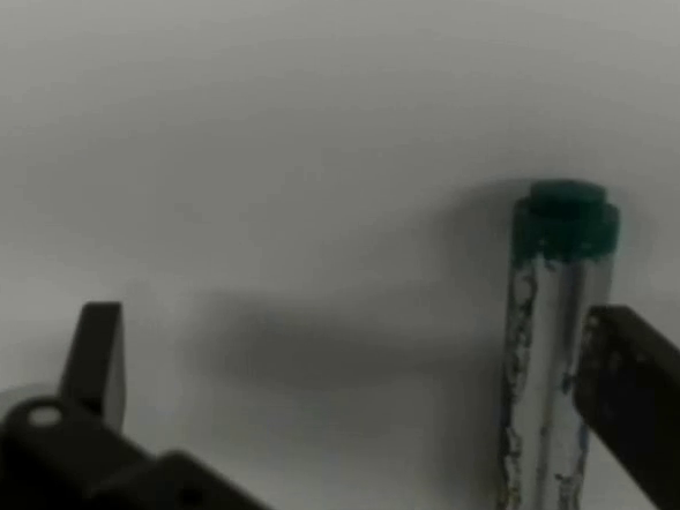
the surface at (210, 241) depth estimate (millimetres) = 181
the surface at (548, 66) range from camera (millimetres) = 178
camera-to-surface at (203, 499) distance (millimetres) = 91
